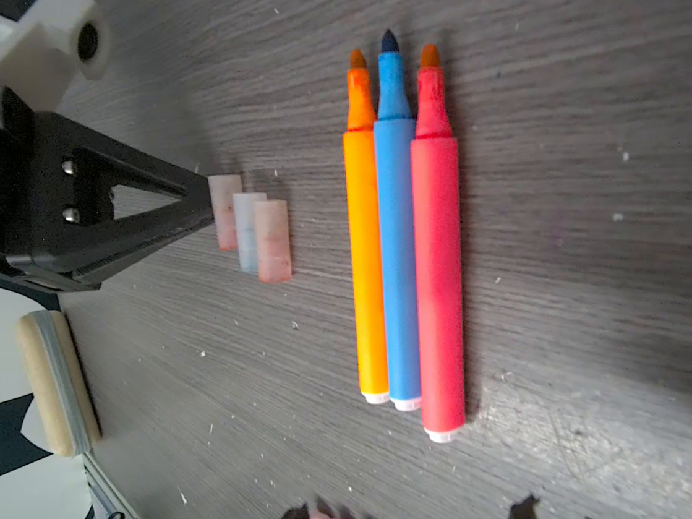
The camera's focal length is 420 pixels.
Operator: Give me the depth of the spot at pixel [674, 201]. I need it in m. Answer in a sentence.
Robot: Looking through the camera, the spot at pixel [674, 201] is about 0.091 meters away.
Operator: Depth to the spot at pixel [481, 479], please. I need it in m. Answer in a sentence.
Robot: The spot at pixel [481, 479] lies at roughly 0.146 meters from the camera.
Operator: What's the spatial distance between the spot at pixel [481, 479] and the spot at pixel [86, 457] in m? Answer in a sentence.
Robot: The distance from the spot at pixel [481, 479] to the spot at pixel [86, 457] is 0.736 meters.
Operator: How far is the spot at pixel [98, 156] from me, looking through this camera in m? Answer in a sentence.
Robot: The z-distance from the camera to the spot at pixel [98, 156] is 0.225 meters.
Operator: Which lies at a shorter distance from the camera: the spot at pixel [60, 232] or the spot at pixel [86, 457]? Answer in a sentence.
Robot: Of the spot at pixel [60, 232] and the spot at pixel [86, 457], the camera is closer to the spot at pixel [60, 232].
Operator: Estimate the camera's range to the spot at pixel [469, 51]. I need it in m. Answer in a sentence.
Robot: Seen from the camera, the spot at pixel [469, 51] lies at a depth of 0.128 meters.
